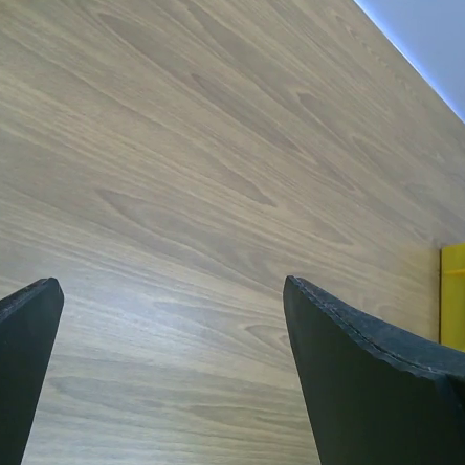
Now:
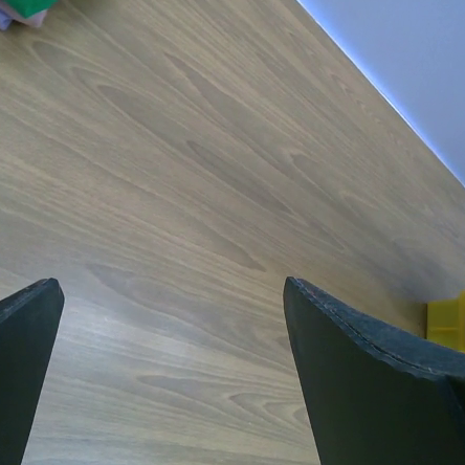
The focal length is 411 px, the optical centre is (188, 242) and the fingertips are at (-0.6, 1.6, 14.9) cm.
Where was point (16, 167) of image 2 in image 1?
[21, 90]
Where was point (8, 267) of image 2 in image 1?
[19, 188]
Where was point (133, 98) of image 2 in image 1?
[135, 29]
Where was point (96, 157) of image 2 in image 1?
[101, 85]
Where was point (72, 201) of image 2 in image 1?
[79, 126]
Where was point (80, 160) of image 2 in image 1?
[85, 87]
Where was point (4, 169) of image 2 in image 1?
[9, 91]
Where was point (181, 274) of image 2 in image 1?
[192, 205]
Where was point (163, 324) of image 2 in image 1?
[176, 253]
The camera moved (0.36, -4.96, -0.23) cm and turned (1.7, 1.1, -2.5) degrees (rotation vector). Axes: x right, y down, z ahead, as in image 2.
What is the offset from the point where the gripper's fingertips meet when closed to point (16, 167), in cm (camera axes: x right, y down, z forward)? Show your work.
Same point in image 1: (21, 90)
Lens distortion: small
Without the rotation = (21, 90) rotated by (-1.7, -1.1, 2.5) degrees = (20, 95)
Disparity in y = 95 - 167 = -72 px
Pixels from centre = 95 - 242 = -147 px
Depth = (focal length * move down - pixels from centre * move ahead) / disparity = (411 * (-4.96) - (-147) * (-0.23)) / (-72) = (-2038.56 - 33.81) / (-72) = -2072.37 / (-72) = 28.8 cm
Right of the camera = (x - centre x) * depth / focal length = (16 - 188) * 28.8 / 411 = -12.1 cm
Down from the camera = (y - centre y) * depth / focal length = (167 - 242) * 28.8 / 411 = -5.3 cm
From the fingertips = (right, down, depth) - fingertips = (-12.1, -5.3, 28.8) - (-0.6, 1.6, 14.9) = (-11.5, -6.9, 13.9) cm
Between the fingers? no
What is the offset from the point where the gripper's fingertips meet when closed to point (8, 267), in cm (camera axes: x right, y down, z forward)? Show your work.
Same point in image 1: (19, 188)
Lens distortion: small
Without the rotation = (19, 188) rotated by (-1.7, -1.1, 2.5) degrees = (13, 192)
Disparity in y = 192 - 267 = -75 px
Pixels from centre = 192 - 242 = -50 px
Depth = (focal length * move down - pixels from centre * move ahead) / disparity = (411 * (-4.96) - (-50) * (-0.23)) / (-75) = (-2038.56 - 11.5) / (-75) = -2050.06 / (-75) = 27.3 cm
Right of the camera = (x - centre x) * depth / focal length = (8 - 188) * 27.3 / 411 = -12.0 cm
Down from the camera = (y - centre y) * depth / focal length = (267 - 242) * 27.3 / 411 = 1.7 cm
From the fingertips = (right, down, depth) - fingertips = (-12.0, 1.7, 27.3) - (-0.6, 1.6, 14.9) = (-11.4, 0.1, 12.4) cm
Between the fingers? no
